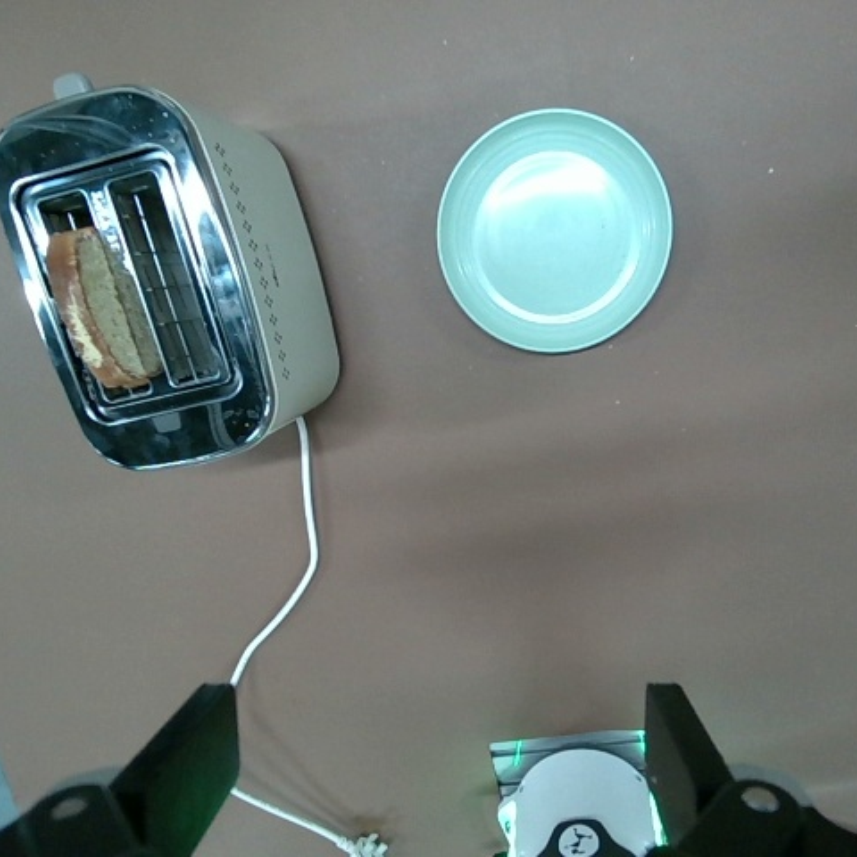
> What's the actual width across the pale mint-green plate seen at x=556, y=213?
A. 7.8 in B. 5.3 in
A. 7.8 in
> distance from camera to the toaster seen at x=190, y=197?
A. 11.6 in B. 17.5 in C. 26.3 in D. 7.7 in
B. 17.5 in
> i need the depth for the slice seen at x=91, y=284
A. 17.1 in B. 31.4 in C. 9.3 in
A. 17.1 in
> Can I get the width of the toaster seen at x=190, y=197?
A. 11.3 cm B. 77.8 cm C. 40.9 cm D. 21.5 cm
D. 21.5 cm
